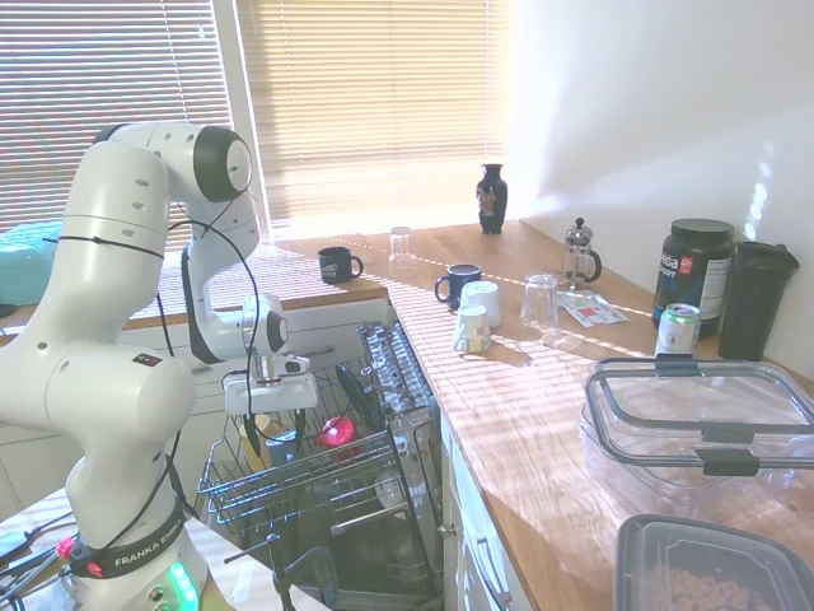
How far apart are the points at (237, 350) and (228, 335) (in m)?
0.04
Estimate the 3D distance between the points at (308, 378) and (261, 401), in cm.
11.5
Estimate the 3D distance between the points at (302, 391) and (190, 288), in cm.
32.8
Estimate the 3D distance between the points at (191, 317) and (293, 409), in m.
0.30
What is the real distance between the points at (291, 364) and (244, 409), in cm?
14.4
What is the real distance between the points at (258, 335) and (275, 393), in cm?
17.9
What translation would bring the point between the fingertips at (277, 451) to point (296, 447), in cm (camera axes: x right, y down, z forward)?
4.4, -1.1, -1.1
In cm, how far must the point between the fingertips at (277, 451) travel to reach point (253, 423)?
8.2
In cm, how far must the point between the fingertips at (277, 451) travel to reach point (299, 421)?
8.5
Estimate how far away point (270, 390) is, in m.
1.07
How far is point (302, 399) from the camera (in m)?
1.07
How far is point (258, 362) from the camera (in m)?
1.05
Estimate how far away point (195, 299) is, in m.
0.90
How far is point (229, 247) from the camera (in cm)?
82.6
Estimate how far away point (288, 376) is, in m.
1.06
